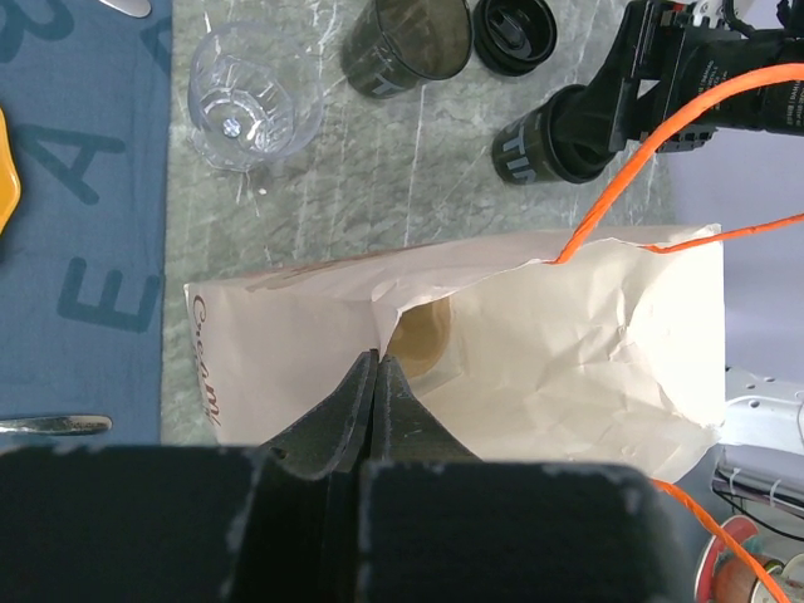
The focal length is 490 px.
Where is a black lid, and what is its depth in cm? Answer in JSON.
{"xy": [515, 30], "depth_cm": 51.3}
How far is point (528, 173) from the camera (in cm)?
48.9
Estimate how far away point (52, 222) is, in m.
0.322
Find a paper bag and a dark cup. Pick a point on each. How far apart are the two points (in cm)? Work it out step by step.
Paper bag: pixel (587, 358), depth ≈ 30.2 cm
Dark cup: pixel (422, 37), depth ≈ 42.2 cm
Gap in the image plane ≈ 28.2 cm
Depth gap = 42.2 - 30.2 = 12.0 cm
Distance = sqrt(gap in the image plane^2 + depth gap^2) = sqrt(28.2^2 + 12.0^2) = 30.6 cm
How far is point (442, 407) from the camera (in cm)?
35.5
